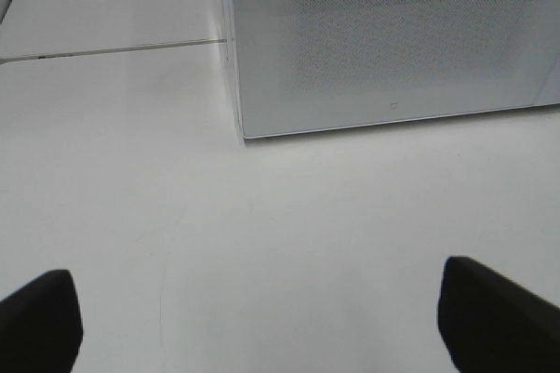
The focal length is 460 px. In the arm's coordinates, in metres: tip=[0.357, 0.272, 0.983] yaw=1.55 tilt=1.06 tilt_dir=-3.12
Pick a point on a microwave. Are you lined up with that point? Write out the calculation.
Microwave: pixel (314, 65)
Going straight down, the gripper lands: below the picture
Gap right in the picture ~ 0.050 m
Gap up in the picture ~ 0.359 m
Picture right, in the arm's axes = (cos(yaw), sin(yaw)) = (cos(1.55), sin(1.55)) = (0.021, 1.000)
Picture up, in the arm's axes = (-sin(yaw), cos(yaw)) = (-1.000, 0.021)
Move = gap right * picture right + gap up * picture up = 0.050 * (0.021, 1.000) + 0.359 * (-1.000, 0.021) = (-0.358, 0.058) m
Target = tip + move = (0.357, 0.272) + (-0.358, 0.058) = (-0.001, 0.330) m
Distance to move = sqrt((-0.358)**2 + 0.058**2) = 0.363 m
Lined up (within 0.02 m)? 0.363 >= 0.02, so no
